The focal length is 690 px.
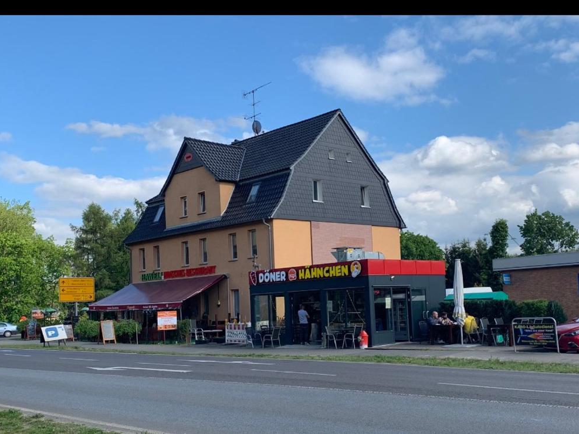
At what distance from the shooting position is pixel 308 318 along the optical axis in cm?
3144

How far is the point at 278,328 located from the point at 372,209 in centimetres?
1340

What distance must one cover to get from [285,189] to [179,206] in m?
9.61

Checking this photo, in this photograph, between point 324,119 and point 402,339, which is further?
point 324,119

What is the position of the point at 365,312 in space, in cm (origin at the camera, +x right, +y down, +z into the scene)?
(316, 395, 2847)

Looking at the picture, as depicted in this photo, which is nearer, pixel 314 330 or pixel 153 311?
pixel 314 330

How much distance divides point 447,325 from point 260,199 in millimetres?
14867

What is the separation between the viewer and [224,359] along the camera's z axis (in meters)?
24.9

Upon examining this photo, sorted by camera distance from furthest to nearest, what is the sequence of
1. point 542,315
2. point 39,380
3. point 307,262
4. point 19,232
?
point 19,232
point 307,262
point 542,315
point 39,380

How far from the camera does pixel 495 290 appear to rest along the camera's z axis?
208 ft

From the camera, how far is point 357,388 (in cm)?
1427

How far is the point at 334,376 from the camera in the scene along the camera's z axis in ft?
55.5

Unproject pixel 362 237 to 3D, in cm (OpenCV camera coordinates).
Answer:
(442, 122, 4138)

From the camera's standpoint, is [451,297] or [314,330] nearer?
[314,330]

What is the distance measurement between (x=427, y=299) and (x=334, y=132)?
13.7 m

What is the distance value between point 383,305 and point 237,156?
17763 millimetres

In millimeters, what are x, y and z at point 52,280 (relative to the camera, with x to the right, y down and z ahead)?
(-24484, 6514, 70927)

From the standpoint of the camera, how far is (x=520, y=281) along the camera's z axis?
4029 cm

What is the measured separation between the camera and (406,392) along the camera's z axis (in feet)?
43.8

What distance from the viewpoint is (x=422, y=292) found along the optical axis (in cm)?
3089

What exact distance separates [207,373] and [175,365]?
366cm

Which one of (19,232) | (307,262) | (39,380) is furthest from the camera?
(19,232)

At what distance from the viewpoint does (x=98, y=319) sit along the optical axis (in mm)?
48869
